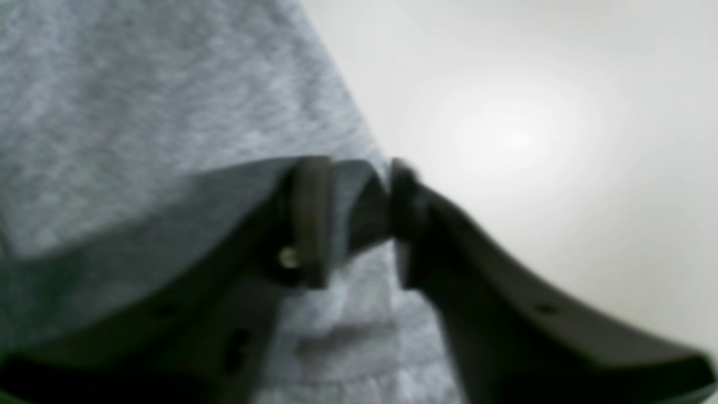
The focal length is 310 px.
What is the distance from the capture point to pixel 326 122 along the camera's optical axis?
3.93 inches

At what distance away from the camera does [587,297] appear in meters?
0.129

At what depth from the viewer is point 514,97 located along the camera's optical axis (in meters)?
0.111

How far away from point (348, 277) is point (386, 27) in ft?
0.272

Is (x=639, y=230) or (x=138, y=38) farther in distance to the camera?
(x=639, y=230)

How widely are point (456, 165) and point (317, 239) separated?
0.057 meters

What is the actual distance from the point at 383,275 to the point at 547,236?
0.069 m

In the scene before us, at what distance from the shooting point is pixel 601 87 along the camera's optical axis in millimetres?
118

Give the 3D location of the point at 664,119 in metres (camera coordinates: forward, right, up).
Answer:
(0.125, 0.126, 0.034)

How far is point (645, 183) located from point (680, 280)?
0.178ft

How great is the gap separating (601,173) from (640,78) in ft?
0.134

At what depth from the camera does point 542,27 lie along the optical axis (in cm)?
11.1

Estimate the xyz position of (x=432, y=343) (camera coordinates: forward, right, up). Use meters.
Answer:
(0.106, 0.025, -0.048)

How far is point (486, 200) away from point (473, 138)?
23mm

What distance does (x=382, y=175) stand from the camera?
101 millimetres

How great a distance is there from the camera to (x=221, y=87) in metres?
0.095

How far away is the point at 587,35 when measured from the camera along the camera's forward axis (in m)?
0.115

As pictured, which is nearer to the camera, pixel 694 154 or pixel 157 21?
pixel 157 21

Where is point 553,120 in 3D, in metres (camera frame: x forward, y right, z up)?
(0.115, 0.073, 0.031)

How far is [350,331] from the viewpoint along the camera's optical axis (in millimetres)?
104

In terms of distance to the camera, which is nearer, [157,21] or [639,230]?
[157,21]
